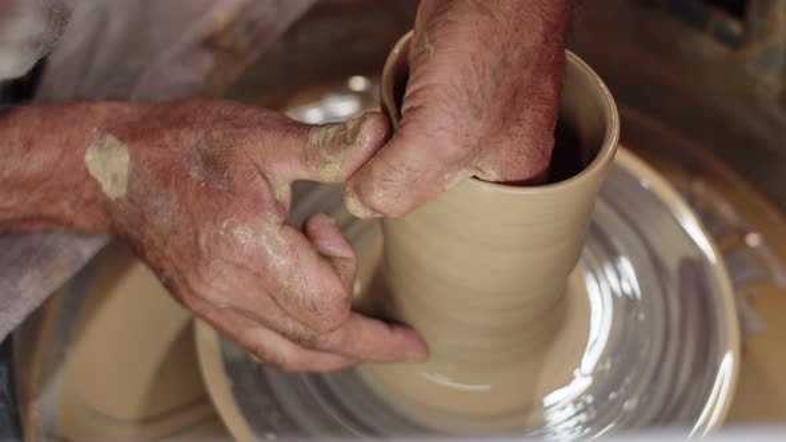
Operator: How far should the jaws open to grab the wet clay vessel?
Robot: 4 inches
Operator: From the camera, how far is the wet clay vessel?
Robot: 23 inches
